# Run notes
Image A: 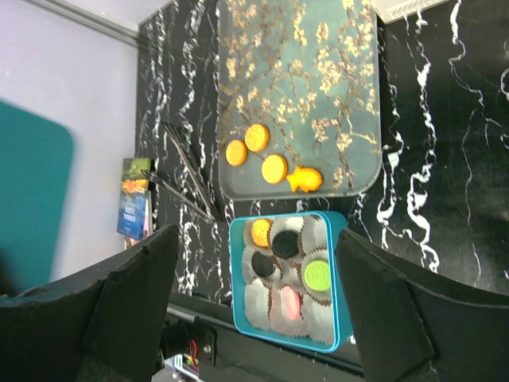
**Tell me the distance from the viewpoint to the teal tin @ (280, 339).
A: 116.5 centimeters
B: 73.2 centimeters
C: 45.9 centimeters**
C

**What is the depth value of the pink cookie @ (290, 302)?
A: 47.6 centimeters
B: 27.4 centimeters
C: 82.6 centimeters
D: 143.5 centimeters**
A

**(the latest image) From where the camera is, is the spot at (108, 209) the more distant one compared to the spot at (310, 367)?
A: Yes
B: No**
A

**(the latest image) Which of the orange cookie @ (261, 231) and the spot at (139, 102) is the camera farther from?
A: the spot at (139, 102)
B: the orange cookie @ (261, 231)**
A

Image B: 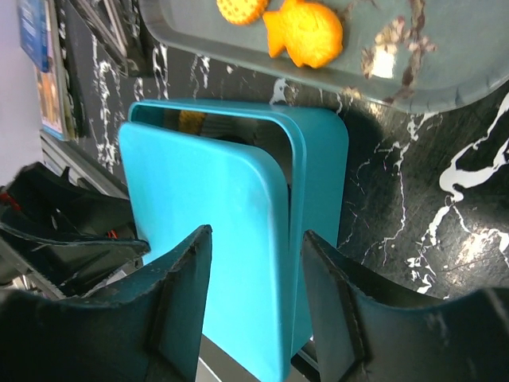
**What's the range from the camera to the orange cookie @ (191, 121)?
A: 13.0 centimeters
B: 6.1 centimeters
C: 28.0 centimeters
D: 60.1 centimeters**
C

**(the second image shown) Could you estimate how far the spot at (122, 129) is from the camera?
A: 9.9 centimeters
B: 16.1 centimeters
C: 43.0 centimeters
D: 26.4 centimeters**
D

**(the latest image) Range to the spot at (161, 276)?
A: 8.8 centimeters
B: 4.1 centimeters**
A

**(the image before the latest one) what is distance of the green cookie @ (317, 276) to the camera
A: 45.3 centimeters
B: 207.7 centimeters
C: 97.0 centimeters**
A

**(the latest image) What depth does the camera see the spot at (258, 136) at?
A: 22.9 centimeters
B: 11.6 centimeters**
A

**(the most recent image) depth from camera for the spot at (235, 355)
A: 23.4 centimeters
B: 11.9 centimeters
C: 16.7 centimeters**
A

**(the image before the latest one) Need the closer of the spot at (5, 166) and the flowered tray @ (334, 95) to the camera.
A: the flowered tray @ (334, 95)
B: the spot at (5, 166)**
A

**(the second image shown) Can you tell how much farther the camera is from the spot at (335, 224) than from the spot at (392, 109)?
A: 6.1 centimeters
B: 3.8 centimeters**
B

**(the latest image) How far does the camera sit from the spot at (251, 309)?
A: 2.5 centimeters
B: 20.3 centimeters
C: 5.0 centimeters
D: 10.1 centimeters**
B

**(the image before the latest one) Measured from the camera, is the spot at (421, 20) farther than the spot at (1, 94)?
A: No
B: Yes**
A

